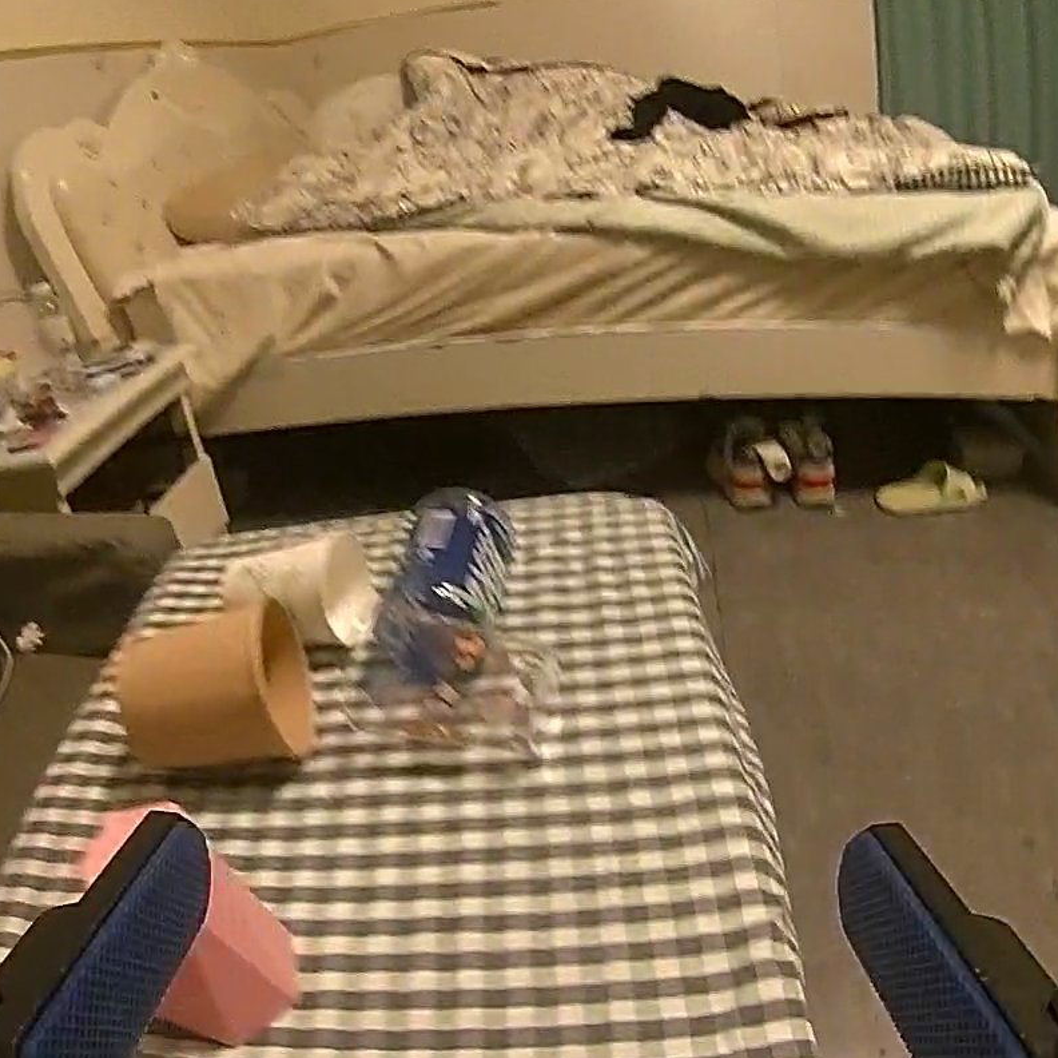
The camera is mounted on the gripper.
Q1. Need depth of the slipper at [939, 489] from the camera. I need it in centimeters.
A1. Roughly 150 centimeters.

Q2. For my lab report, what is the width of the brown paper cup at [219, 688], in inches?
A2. Around 3 inches, I'd say.

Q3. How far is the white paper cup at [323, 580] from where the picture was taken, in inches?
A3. I'd say 19 inches.

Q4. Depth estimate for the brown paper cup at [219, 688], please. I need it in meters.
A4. 0.38 meters, roughly.

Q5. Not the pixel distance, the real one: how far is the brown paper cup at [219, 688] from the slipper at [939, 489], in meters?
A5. Around 1.51 meters.

